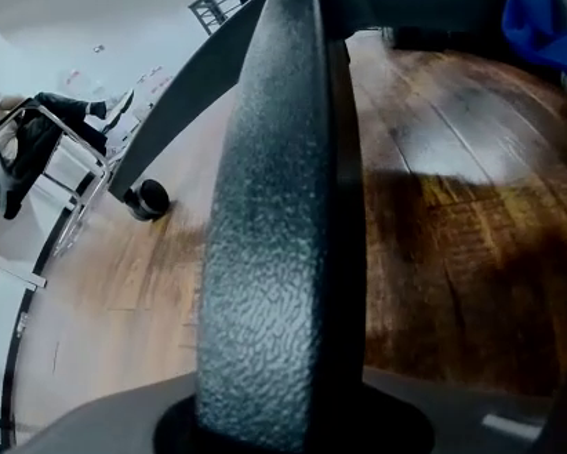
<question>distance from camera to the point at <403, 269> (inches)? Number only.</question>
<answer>5.0</answer>
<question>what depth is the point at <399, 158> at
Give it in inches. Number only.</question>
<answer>7.2</answer>
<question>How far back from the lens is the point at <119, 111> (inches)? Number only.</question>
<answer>39.0</answer>
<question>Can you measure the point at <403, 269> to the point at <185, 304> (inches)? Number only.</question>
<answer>8.0</answer>
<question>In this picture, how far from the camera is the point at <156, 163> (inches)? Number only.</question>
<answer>20.3</answer>
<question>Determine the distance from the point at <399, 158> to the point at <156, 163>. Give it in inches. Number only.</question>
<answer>22.5</answer>
